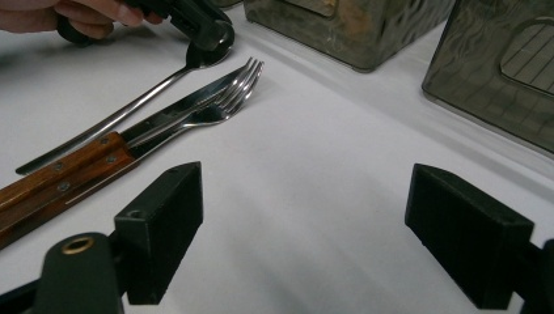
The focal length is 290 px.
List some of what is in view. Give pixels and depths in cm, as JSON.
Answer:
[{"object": "spoon", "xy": [117, 118], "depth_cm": 19.8}]

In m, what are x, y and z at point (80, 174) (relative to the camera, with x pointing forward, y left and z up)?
(0.156, 0.108, -0.010)

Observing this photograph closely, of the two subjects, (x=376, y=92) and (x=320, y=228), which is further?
(x=376, y=92)

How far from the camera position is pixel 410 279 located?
0.119m

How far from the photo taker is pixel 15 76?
9.76 inches

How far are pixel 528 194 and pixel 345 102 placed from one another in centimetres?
11.0

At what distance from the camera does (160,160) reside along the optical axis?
0.172 m

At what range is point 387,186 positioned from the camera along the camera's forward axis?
0.491 feet

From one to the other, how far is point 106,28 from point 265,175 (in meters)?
0.222

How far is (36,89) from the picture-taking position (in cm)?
23.2

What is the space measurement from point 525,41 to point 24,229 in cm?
26.2

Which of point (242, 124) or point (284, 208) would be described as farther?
point (242, 124)

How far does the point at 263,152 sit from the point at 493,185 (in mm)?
123

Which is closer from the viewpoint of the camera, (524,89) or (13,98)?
(524,89)

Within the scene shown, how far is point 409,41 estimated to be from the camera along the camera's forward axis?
0.752 ft

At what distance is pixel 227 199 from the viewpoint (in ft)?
0.496

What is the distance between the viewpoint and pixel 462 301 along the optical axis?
0.113 metres

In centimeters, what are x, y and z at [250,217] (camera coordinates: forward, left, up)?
(14.3, 1.3, -3.1)
